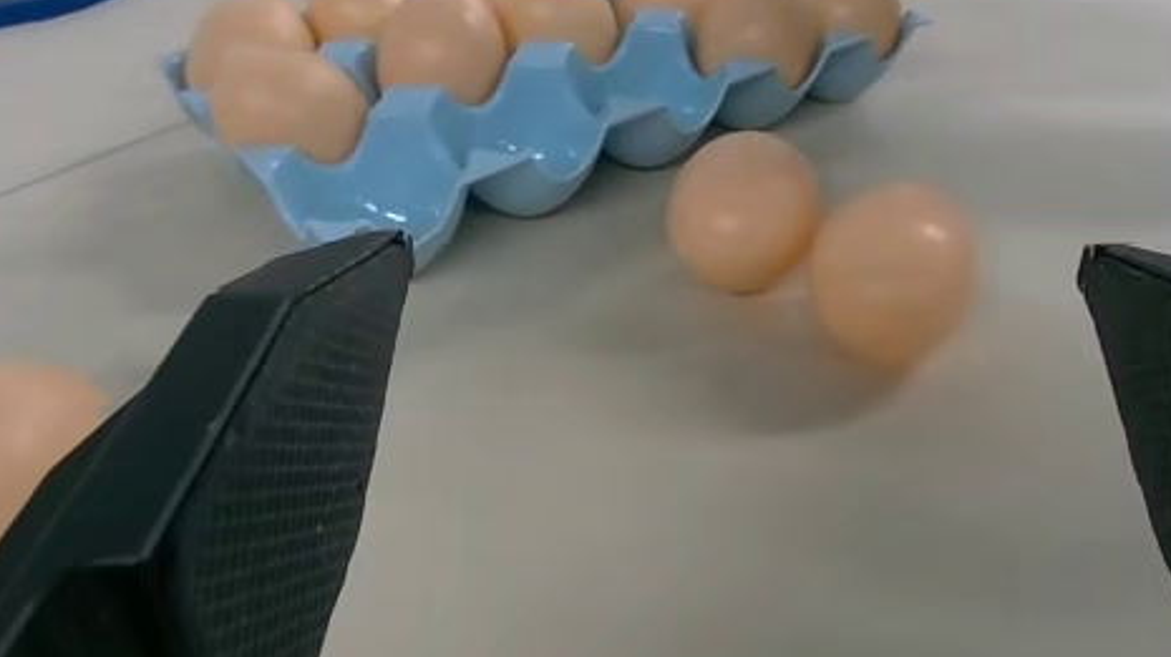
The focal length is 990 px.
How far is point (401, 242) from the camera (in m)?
0.102
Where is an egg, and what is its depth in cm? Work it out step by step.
Pixel: (278, 96)
Opposite edges: (210, 88), (366, 116)
Size in pixels = √((366 - 210)² + (116 - 88)²) = 158 px
True size ≈ 4.2 cm
Depth = focal length × true size / size in pixels = 990 × 4.2 / 158 = 26.3 cm
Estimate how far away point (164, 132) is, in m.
0.341
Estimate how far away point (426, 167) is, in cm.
27.0
